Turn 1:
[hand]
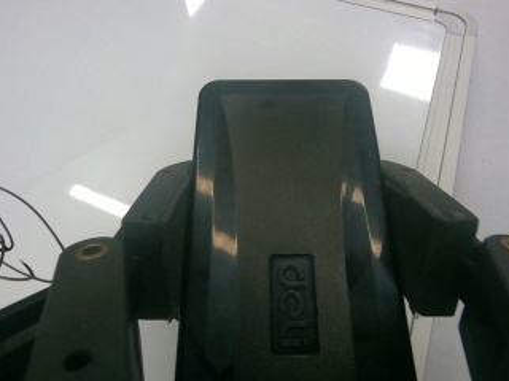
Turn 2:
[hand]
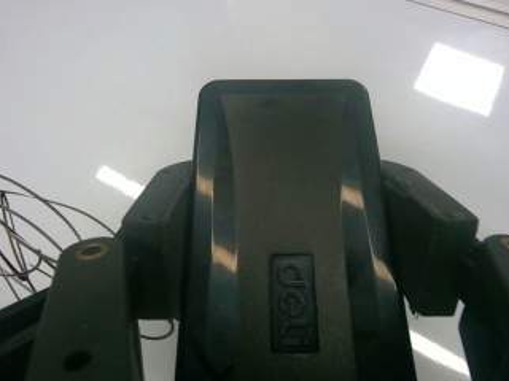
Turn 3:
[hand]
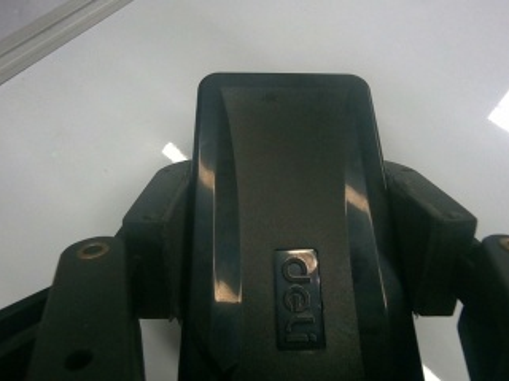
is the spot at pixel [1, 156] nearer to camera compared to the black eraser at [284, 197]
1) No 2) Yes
1
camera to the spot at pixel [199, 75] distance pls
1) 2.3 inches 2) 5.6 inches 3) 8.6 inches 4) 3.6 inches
2
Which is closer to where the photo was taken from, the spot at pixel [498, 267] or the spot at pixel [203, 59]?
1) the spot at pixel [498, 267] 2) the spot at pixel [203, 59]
1
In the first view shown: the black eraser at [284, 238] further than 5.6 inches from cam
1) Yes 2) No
2
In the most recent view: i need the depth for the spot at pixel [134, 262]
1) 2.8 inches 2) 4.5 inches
1
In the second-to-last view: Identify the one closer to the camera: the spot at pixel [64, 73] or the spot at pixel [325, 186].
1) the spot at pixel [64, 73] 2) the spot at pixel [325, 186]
2
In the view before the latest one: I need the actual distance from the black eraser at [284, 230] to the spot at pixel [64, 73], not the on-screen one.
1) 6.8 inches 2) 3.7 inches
1
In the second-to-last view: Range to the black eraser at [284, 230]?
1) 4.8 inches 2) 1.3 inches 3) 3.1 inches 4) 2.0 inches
3
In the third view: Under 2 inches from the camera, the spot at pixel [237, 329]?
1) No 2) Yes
1
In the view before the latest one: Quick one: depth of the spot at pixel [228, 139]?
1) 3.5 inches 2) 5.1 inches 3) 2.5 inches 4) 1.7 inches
1
